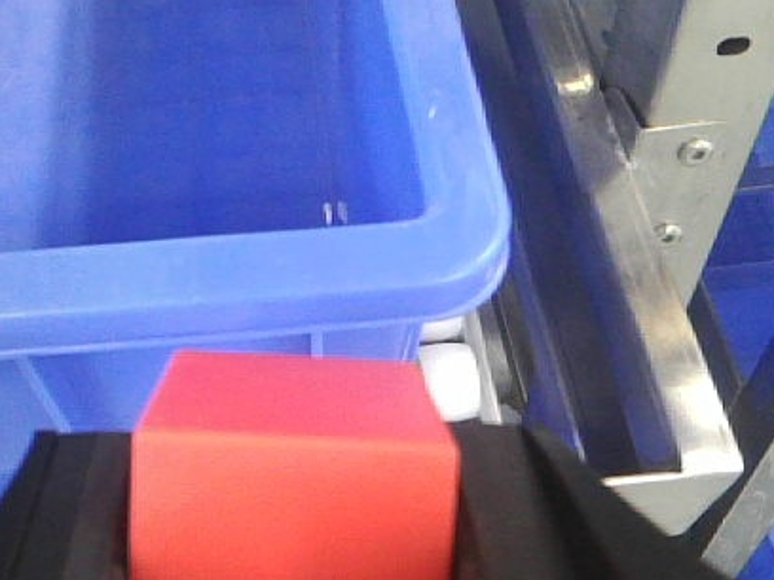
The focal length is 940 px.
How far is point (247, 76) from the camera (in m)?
0.46
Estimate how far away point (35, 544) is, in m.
0.09
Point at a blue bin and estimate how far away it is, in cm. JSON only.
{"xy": [61, 99], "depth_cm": 44.9}
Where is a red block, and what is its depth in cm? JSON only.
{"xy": [296, 478], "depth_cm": 9.3}
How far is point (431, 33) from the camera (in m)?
0.23
